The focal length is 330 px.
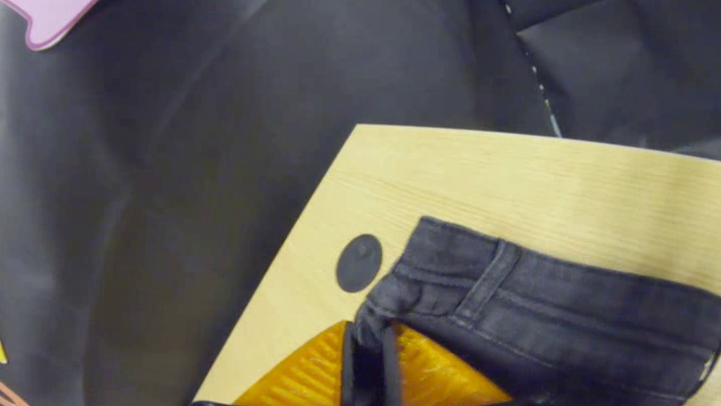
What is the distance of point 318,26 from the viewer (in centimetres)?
34.3

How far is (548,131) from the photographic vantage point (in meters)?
0.638

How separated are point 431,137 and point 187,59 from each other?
27.5 cm

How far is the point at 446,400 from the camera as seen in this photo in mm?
75

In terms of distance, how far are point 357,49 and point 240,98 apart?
0.166 meters

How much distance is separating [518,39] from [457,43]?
217 millimetres

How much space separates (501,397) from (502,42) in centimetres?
61.5

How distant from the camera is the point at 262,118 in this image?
1.147 feet

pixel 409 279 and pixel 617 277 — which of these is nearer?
pixel 617 277

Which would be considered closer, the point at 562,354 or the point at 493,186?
the point at 562,354

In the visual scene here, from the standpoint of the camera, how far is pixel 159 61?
0.270 meters

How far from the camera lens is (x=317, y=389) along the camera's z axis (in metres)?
0.084

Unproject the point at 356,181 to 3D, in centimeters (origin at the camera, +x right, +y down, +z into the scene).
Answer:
(-0.4, -2.4, 33.1)

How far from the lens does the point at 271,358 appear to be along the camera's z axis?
27.4cm

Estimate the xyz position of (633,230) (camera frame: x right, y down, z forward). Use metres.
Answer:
(0.128, 0.016, 0.113)

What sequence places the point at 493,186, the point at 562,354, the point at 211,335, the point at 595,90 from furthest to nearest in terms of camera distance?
the point at 595,90 → the point at 211,335 → the point at 493,186 → the point at 562,354

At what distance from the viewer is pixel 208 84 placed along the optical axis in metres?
0.307
